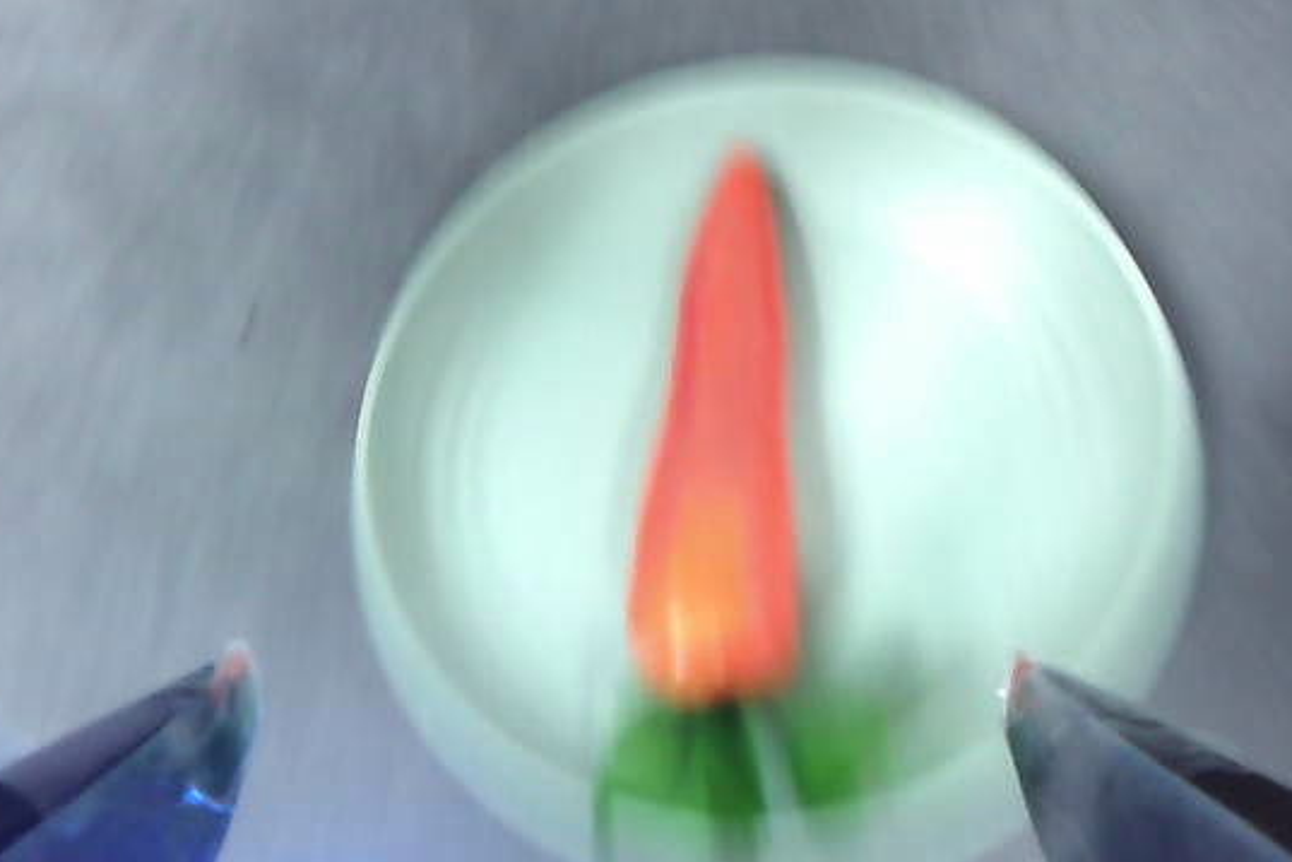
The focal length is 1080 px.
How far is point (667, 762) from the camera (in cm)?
23.9
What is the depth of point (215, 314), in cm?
32.7
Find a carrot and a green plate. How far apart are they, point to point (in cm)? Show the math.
Carrot: at (718, 579), depth ≈ 23.8 cm
Green plate: at (999, 446), depth ≈ 26.6 cm
Offset in the image plane ≈ 7.7 cm
Depth offset = 26.6 − 23.8 = 2.8 cm
Total distance = √(offset in the image plane² + depth offset²) = √(7.7² + 2.8²) = 8.2 cm
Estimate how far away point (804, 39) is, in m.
0.297
